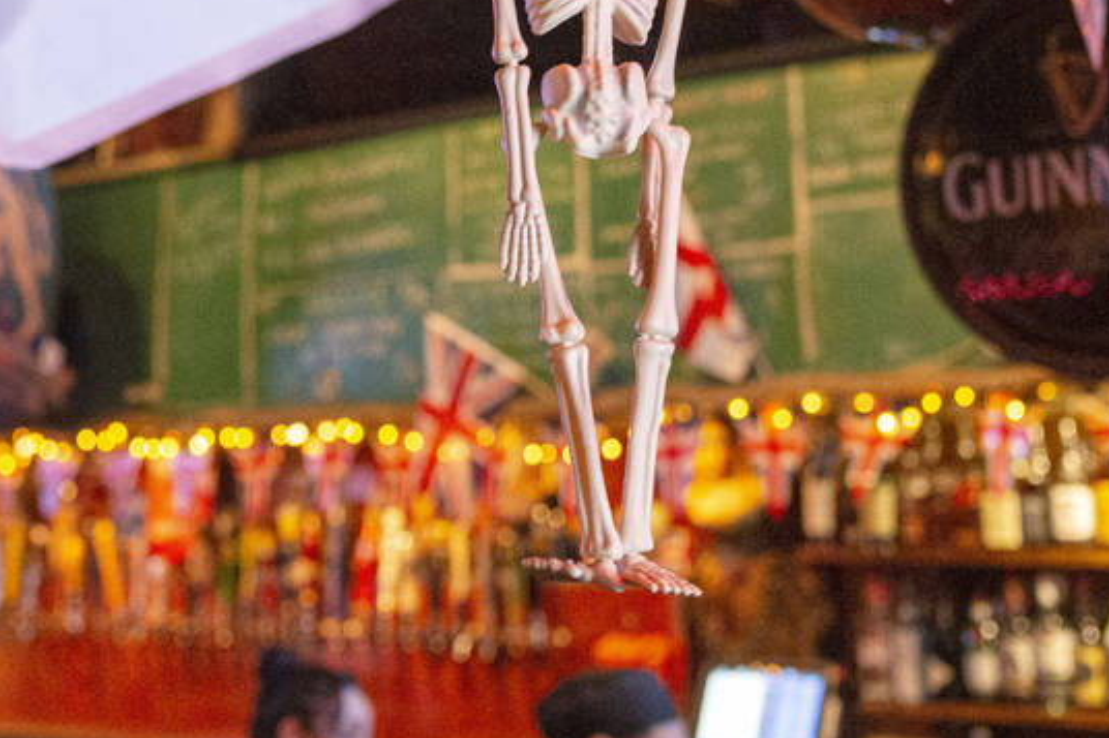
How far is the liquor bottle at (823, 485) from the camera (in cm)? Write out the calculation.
Opposite edges: (820, 417), (820, 541)
Actual size ≈ 37.5 cm
Apparent size = 541 − 417 = 124 px
Focal length ≈ 1830 px
Distance from the camera = focal length × actual size ÷ apparent size = 1830 × 37.5 ÷ 124 = 553.4 cm
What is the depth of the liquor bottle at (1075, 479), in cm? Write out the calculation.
Opposite edges: (1066, 415), (1074, 544)
Actual size ≈ 35.7 cm
Apparent size = √((1074 − 1066)² + (544 − 415)²) = 129 px
Distance from the camera = focal length × actual size ÷ apparent size = 1830 × 35.7 ÷ 129 = 506.4 cm
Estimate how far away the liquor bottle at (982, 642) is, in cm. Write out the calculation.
Opposite edges: (982, 597), (982, 699)
Actual size ≈ 28.8 cm
Apparent size = 699 − 597 = 102 px
Distance from the camera = focal length × actual size ÷ apparent size = 1830 × 28.8 ÷ 102 = 516.7 cm
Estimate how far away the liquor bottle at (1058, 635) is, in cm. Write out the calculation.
Opposite edges: (1055, 575), (1057, 712)
Actual size ≈ 37.5 cm
Apparent size = √((1057 − 1055)² + (712 − 575)²) = 137 px
Distance from the camera = focal length × actual size ÷ apparent size = 1830 × 37.5 ÷ 137 = 500.9 cm
